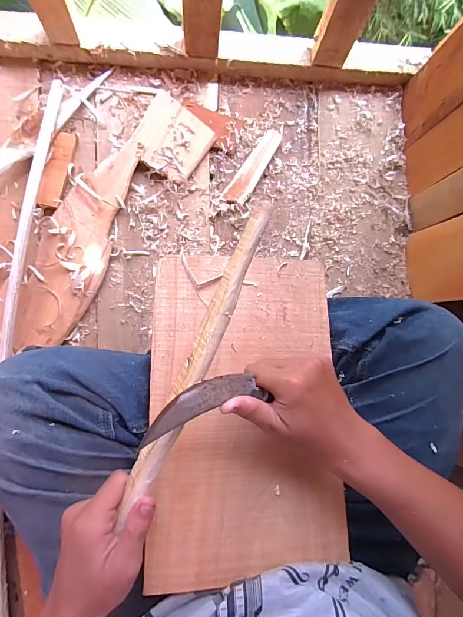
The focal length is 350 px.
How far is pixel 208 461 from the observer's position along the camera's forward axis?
1.150 feet

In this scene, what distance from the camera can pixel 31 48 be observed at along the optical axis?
52.4 centimetres

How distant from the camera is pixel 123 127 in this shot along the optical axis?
560 mm

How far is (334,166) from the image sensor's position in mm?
592

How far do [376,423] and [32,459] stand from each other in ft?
1.127

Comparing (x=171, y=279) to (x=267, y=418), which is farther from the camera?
(x=171, y=279)

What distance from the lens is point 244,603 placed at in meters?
0.291

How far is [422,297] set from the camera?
1.800ft

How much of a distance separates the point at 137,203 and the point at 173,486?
41.4cm

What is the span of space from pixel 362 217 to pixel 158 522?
52.6 cm

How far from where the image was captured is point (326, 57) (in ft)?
1.805

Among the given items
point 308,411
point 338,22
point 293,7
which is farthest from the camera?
point 293,7

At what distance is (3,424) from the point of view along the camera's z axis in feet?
1.011

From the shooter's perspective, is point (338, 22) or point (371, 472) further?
point (338, 22)

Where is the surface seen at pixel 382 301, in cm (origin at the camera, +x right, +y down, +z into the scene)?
(18.8, -0.9, 44.1)

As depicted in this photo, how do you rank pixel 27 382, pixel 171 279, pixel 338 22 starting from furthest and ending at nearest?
pixel 338 22
pixel 171 279
pixel 27 382

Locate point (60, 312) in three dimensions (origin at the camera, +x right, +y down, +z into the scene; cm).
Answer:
(-25.7, 0.6, 52.8)

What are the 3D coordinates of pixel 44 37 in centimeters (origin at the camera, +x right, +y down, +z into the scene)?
(-27.8, -40.3, 51.9)

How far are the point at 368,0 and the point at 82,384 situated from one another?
23.22 inches

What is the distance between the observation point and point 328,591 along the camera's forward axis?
1.064 feet

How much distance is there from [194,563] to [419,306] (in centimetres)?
35.6

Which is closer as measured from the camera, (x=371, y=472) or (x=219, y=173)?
(x=371, y=472)

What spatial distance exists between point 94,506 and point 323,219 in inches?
19.89
